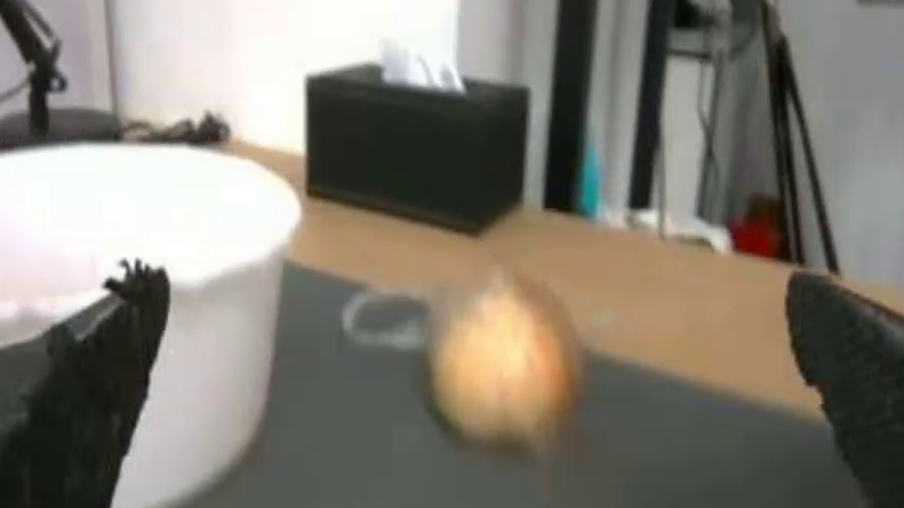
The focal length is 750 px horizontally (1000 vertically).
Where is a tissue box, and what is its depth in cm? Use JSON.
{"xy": [419, 153], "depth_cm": 72.1}
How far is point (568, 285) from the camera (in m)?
0.615
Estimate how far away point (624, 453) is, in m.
0.416
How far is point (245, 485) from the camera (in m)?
0.384
